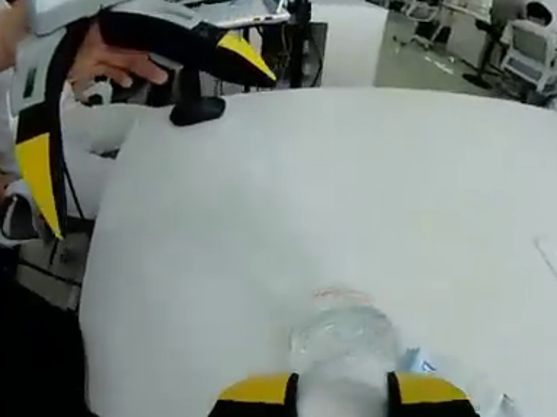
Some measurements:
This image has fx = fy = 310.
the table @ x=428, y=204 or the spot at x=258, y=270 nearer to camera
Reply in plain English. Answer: It looks like the spot at x=258, y=270 is nearer.
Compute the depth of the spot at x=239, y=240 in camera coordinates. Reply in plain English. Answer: That's 335 mm.
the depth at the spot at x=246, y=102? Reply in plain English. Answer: Approximately 568 mm.
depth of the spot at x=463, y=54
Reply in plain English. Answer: Somewhere near 3181 mm.
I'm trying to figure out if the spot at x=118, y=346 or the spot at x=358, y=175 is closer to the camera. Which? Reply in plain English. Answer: the spot at x=118, y=346
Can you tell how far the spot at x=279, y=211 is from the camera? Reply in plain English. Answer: Close to 363 mm.
